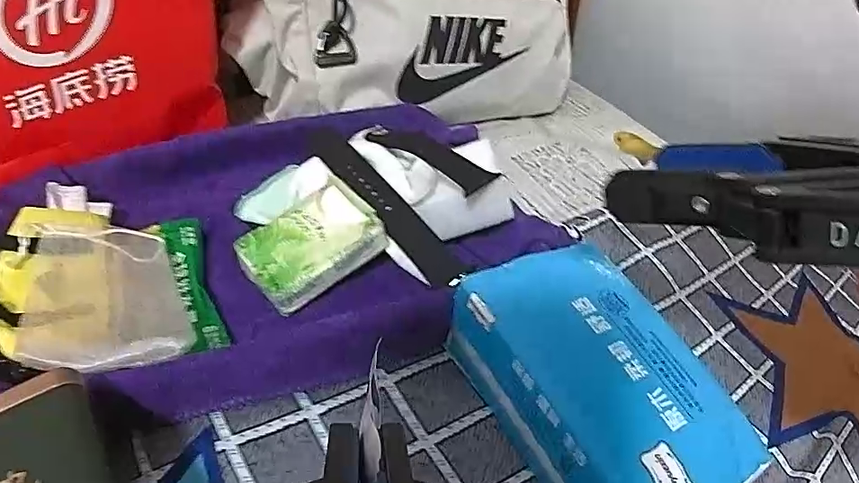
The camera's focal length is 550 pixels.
1. Before the grasp: does the green packet located at <313, 245> fit within a 4 inches grip aperture? Yes or no?
yes
